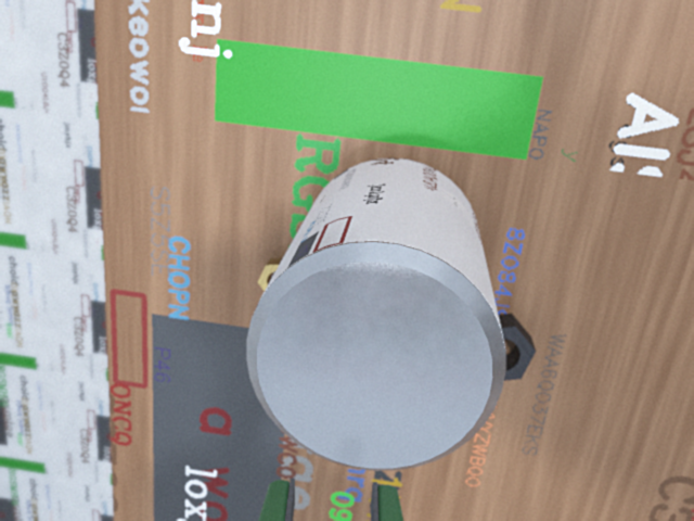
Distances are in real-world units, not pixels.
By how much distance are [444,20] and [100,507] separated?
1591 millimetres

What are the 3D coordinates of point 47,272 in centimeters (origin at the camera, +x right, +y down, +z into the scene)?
(-60.8, 2.5, 134.6)

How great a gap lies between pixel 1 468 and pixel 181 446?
1459 mm

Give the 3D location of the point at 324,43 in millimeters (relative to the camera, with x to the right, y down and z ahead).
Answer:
(-9, -85, 261)

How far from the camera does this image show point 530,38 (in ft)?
0.826

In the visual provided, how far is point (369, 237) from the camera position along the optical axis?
0.179 metres

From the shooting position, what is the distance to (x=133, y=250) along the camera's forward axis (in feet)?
0.994

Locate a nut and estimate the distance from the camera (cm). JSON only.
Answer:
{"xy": [518, 352], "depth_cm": 29.0}

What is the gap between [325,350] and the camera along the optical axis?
185 mm

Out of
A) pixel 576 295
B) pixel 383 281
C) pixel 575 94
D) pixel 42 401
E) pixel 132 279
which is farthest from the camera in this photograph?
pixel 42 401

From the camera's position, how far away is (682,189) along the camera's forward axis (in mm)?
266

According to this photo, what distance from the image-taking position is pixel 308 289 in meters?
0.178

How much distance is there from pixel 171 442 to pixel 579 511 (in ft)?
0.679

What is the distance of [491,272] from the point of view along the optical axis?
0.944ft

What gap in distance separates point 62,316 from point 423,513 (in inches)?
47.90

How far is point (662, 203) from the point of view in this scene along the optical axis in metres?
0.269

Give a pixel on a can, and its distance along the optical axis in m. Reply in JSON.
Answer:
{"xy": [381, 322], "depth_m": 0.180}

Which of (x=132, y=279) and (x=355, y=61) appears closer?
(x=355, y=61)

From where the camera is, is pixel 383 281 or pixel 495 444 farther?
pixel 495 444
